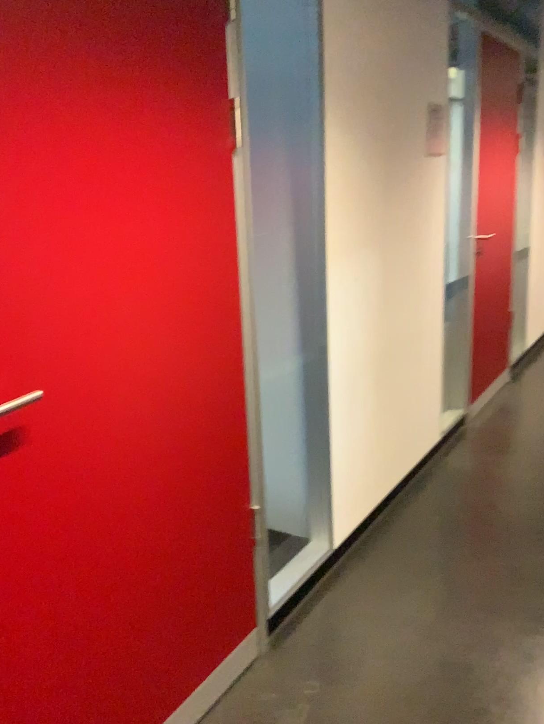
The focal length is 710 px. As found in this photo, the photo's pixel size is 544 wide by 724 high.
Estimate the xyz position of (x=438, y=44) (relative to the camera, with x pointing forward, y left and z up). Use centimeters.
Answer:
(306, -73, 138)

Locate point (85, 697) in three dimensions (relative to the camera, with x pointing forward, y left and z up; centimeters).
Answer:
(157, 40, -73)

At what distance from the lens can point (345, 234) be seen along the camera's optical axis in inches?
96.6

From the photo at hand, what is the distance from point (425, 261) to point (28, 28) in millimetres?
2242

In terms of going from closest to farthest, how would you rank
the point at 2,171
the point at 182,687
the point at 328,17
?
the point at 2,171, the point at 182,687, the point at 328,17

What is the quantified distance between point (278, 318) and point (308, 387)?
10.8 inches

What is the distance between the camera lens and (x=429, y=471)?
3.48 meters

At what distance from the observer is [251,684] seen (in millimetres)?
2089

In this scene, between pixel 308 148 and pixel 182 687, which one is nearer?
pixel 182 687

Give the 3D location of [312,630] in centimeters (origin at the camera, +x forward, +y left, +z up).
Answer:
(231, -13, -87)

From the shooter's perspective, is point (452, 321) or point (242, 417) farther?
point (452, 321)

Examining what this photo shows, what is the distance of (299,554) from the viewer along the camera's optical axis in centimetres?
266

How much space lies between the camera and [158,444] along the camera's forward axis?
1.69 metres

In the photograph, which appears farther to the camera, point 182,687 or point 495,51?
point 495,51

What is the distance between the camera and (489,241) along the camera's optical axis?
164 inches

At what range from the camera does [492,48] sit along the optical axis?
3.78 metres

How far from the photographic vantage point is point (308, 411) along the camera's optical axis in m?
2.55

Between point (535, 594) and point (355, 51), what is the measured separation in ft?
6.39

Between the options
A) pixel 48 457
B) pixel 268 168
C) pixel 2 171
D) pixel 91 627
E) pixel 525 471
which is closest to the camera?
pixel 2 171

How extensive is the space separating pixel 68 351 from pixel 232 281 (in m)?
0.60

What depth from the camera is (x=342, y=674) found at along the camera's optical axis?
6.92ft

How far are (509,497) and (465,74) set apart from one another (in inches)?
81.2

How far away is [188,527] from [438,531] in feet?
4.63
